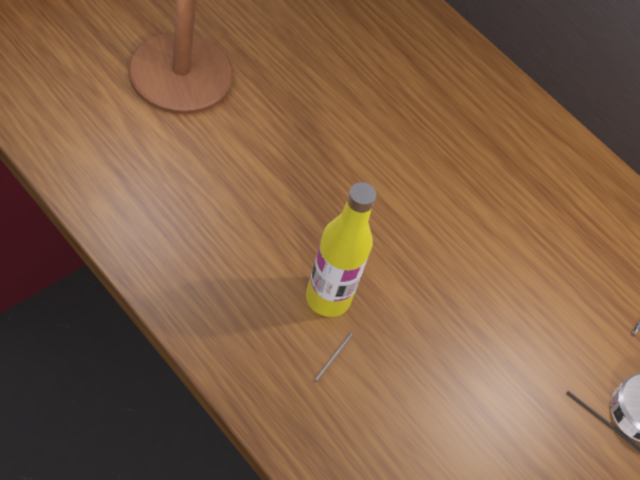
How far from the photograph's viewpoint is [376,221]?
1.423 meters

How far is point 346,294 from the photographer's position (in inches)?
50.69

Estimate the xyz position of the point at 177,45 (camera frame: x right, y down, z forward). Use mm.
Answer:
(-199, -271, 1443)

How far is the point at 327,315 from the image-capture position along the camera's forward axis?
132.6 cm

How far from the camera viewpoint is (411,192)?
1.460m

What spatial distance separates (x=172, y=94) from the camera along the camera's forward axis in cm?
147.0

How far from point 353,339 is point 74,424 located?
100.3cm

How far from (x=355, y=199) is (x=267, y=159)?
331 millimetres

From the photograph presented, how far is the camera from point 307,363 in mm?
1287

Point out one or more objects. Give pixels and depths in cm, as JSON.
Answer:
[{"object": "bottle", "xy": [342, 254], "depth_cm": 121.1}]

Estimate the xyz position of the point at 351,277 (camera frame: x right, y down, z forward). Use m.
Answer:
(0.038, 0.045, 1.252)

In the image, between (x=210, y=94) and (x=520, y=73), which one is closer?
(x=210, y=94)

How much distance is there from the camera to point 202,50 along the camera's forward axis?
152.5cm

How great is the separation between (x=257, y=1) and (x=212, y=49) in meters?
0.142

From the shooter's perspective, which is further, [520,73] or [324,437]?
[520,73]

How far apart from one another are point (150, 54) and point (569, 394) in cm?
75.5

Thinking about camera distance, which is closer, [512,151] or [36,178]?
[36,178]

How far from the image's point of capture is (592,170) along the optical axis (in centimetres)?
153.7
